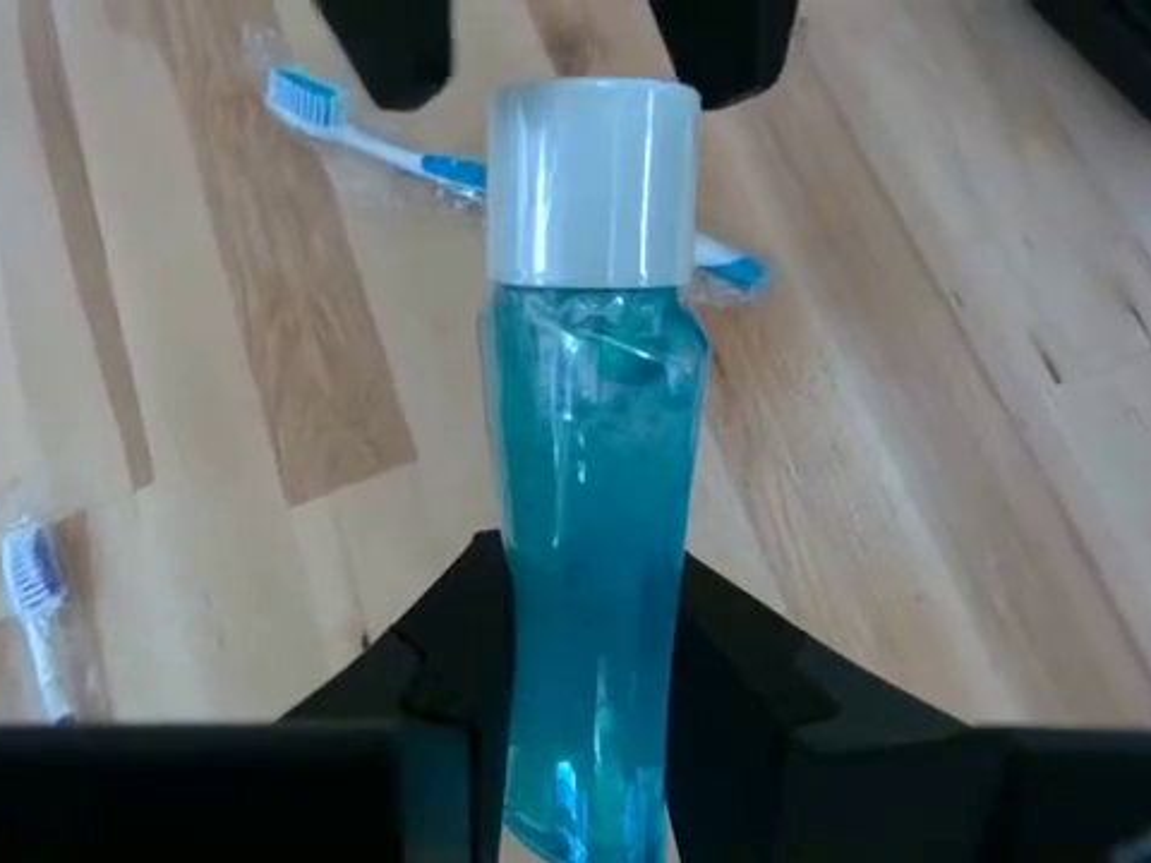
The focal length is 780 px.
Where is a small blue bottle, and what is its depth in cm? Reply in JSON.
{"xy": [593, 346], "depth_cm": 7.7}
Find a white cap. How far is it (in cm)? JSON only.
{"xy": [593, 135], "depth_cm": 7.5}
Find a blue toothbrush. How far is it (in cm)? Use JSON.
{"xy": [305, 99], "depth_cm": 26.5}
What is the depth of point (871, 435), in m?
0.22
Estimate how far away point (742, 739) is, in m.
0.07
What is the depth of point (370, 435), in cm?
25.2
